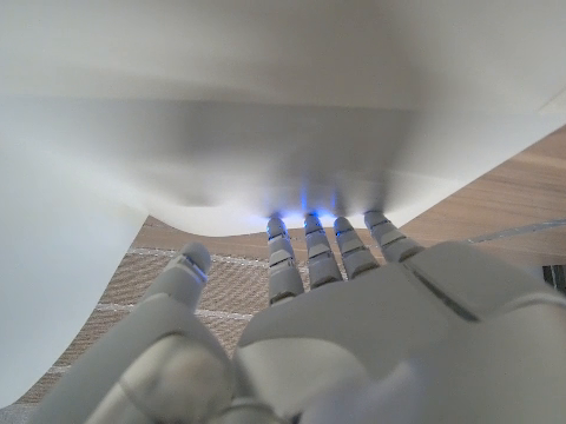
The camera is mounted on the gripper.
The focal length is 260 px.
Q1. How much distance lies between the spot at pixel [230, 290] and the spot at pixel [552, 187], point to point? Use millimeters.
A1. Roughly 571 mm.

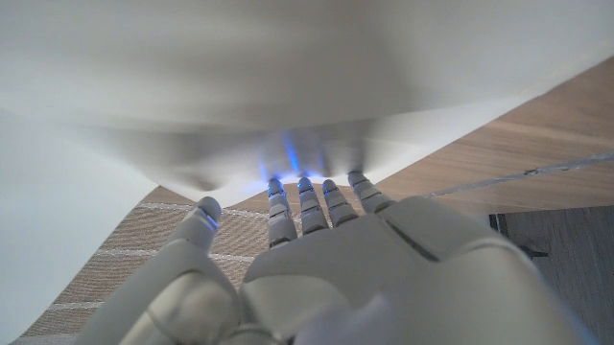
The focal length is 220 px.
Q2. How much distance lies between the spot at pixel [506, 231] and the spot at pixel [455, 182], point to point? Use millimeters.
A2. Roughly 1835 mm.

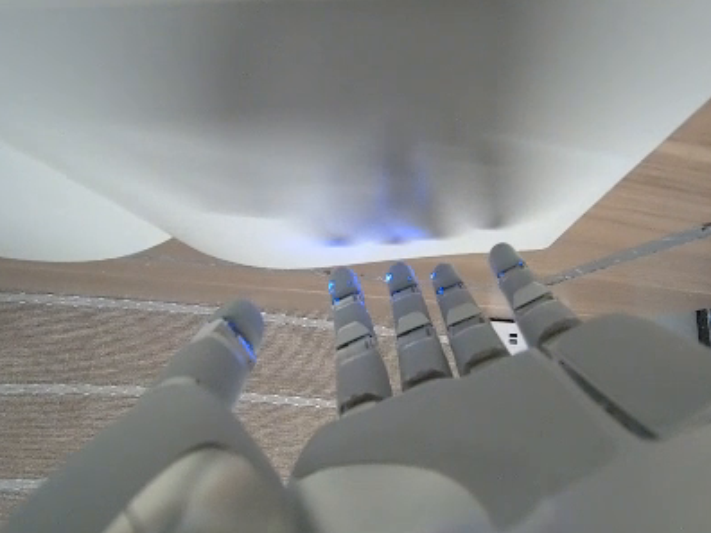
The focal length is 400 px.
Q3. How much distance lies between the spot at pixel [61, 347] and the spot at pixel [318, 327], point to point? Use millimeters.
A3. Roughly 340 mm.

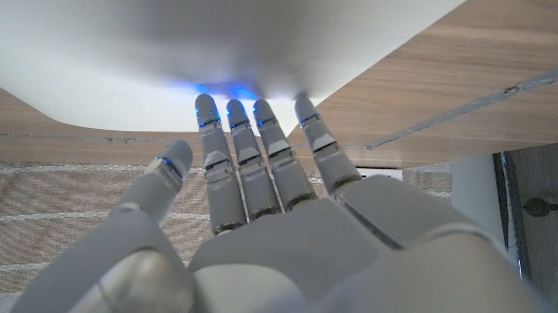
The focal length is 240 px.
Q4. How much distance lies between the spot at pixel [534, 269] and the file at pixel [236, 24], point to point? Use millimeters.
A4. Roughly 2037 mm.

